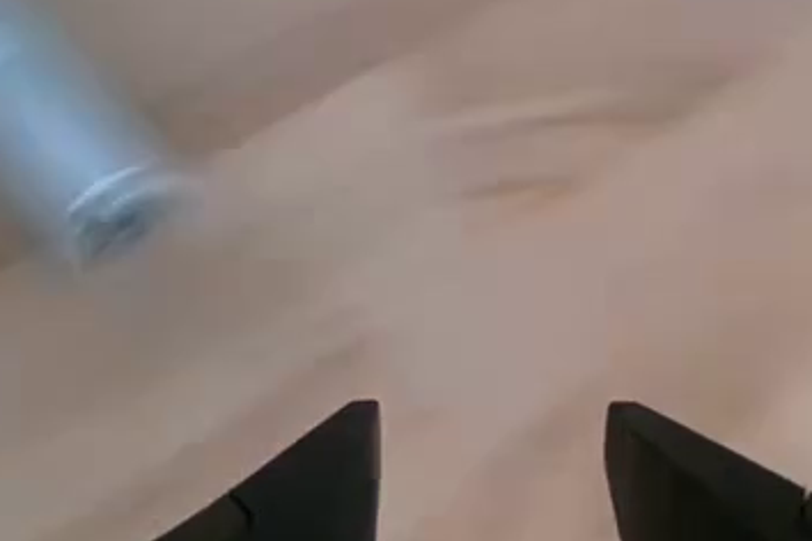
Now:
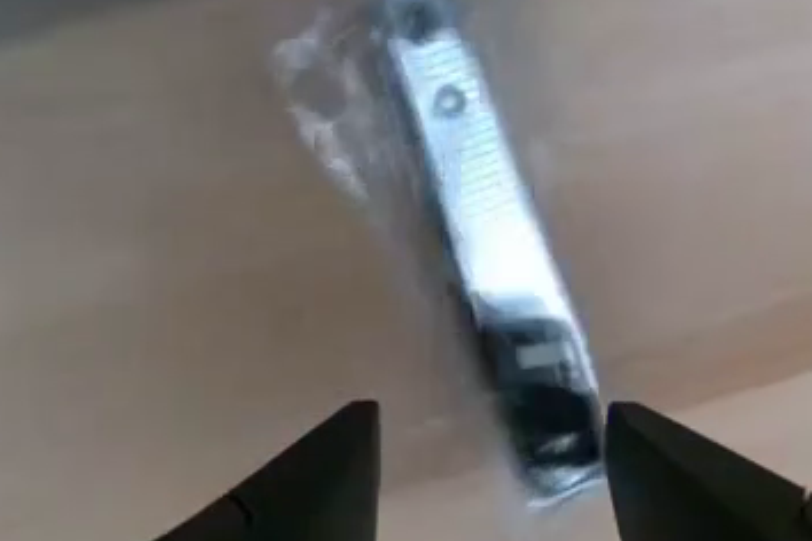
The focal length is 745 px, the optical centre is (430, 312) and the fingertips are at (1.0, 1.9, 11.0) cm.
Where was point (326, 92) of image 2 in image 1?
out of view
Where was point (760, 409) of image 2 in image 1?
[312, 129]
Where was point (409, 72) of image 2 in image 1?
out of view
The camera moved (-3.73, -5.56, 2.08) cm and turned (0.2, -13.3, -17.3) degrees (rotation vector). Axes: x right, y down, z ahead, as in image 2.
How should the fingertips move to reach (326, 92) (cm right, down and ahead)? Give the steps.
Match in image 1: out of view, so can't triangulate
Depth: about 10.6 cm
Right of the camera = (x - centre x) * depth / focal length = (326 - 430) * 10.6 / 745 = -1.5 cm
Down from the camera = (y - centre y) * depth / focal length = (92 - 312) * 10.6 / 745 = -3.1 cm
Offset = (right, down, depth) - fingertips = (-1.5, -3.1, 10.6) - (1.0, 1.9, 11.0) = (-2.5, -5.0, -0.4) cm
Between the fingers? no
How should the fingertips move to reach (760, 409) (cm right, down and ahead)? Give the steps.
Match in image 1: (312, 129)
Lens distortion: small
Without the rotation = (312, 129) rotated by (-0.2, 13.3, 17.3) degrees = (543, 131)
Parallax in y = 131 - 409 = -278 px
Pixels from centre = 131 - 312 = -181 px
Depth = (focal length * move down - pixels from centre * move ahead) / parallax = (745 * (-5.56) - (-181) * 2.08) / (-278) = (-4142.2 - (-376.48)) / (-278) = -3765.72 / (-278) = 13.5 cm
Right of the camera = (x - centre x) * depth / focal length = (760 - 430) * 13.5 / 745 = 6.0 cm
Down from the camera = (y - centre y) * depth / focal length = (409 - 312) * 13.5 / 745 = 1.8 cm
Offset = (right, down, depth) - fingertips = (6.0, 1.8, 13.5) - (1.0, 1.9, 11.0) = (5.0, -0.1, 2.5) cm
Between the fingers? no
